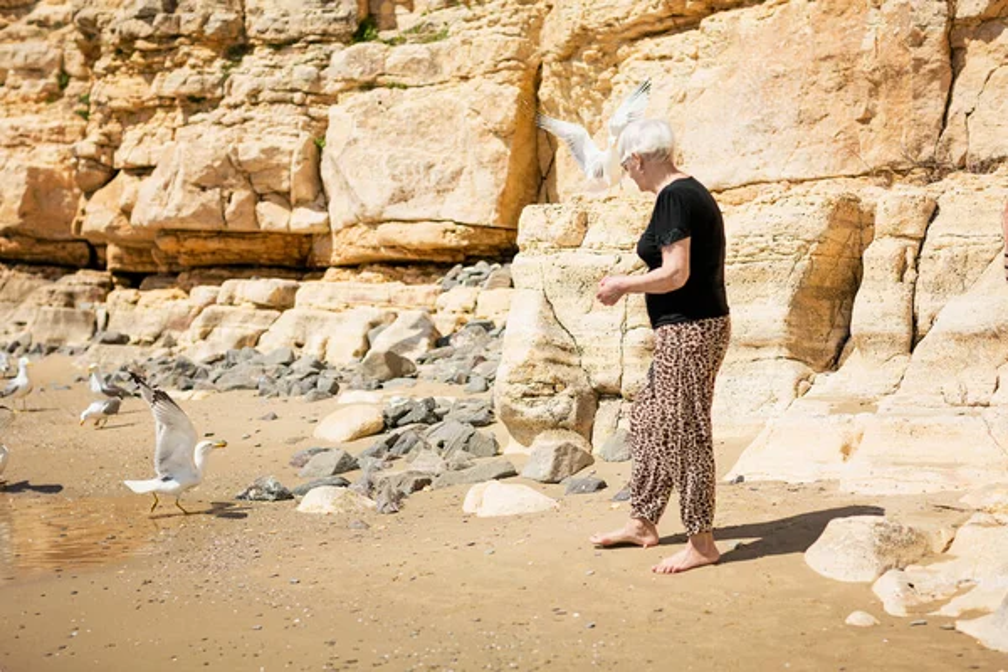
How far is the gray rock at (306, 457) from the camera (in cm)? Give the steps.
Endpoints: (292, 466), (326, 447)
Real size ≈ 29.8 cm
Apparent size = √((326 - 292)² + (466 - 447)²) = 39 px
Focal length ≈ 1010 px
Distance from the camera = focal length · real size / apparent size = 1010 · 29.8 / 39 = 771.7 cm
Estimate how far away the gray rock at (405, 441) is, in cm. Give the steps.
Endpoints: (391, 457), (424, 426)
Real size ≈ 33.9 cm
Apparent size = √((424 - 391)² + (457 - 426)²) = 45 px
Distance from the camera = focal length · real size / apparent size = 1010 · 33.9 / 45 = 760.9 cm
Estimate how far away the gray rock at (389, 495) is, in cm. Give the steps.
Endpoints: (387, 480), (387, 514)
Real size ≈ 20.1 cm
Apparent size = 514 - 480 = 34 px
Distance from the camera = focal length · real size / apparent size = 1010 · 20.1 / 34 = 597.1 cm
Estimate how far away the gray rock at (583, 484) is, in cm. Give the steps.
Endpoints: (564, 486), (606, 483)
Real size ≈ 23.5 cm
Apparent size = √((606 - 564)² + (486 - 483)²) = 42 px
Distance from the camera = focal length · real size / apparent size = 1010 · 23.5 / 42 = 565.1 cm
